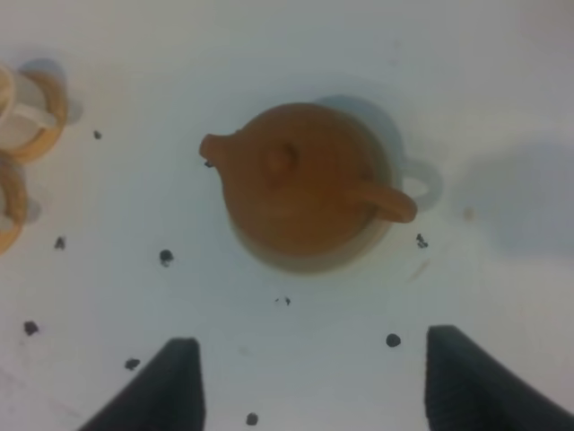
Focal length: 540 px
The lateral move that lines the hand up with the brown teapot is 0.009m to the right.
Moving straight along its axis, the tool tip reaches the level of the brown teapot after 0.160m.
